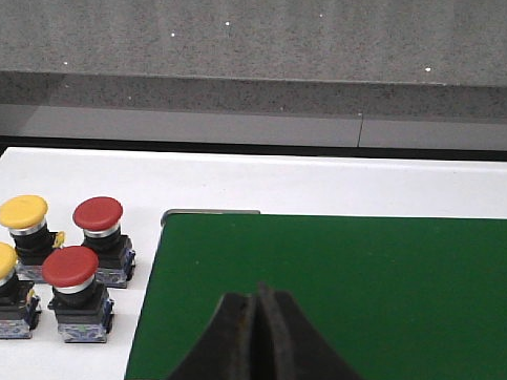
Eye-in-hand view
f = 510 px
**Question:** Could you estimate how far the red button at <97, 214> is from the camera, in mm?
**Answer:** Depth: 404 mm.

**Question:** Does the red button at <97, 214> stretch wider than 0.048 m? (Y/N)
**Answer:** N.

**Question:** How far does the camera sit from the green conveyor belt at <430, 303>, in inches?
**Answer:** Looks like 13.5 in.

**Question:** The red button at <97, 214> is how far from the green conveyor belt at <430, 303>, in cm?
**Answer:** Around 25.4 cm.

